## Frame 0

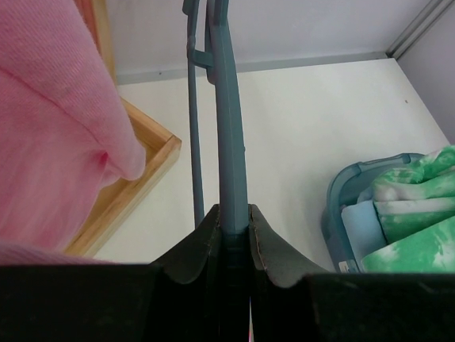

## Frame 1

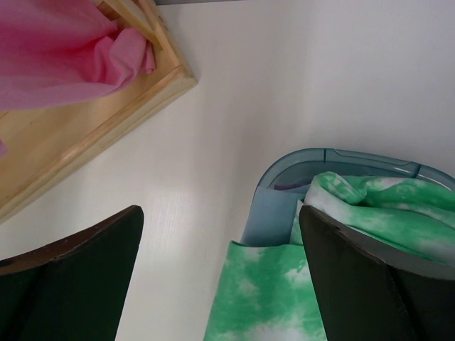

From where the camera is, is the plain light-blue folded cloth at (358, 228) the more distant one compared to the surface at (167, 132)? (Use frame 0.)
no
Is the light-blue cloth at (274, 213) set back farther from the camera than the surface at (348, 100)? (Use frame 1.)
no
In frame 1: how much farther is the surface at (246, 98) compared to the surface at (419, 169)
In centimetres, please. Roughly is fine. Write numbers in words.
sixteen centimetres
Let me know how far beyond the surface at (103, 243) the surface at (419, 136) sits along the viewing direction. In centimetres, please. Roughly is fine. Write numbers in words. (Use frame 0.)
twenty-two centimetres
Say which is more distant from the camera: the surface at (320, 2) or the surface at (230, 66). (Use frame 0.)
the surface at (320, 2)
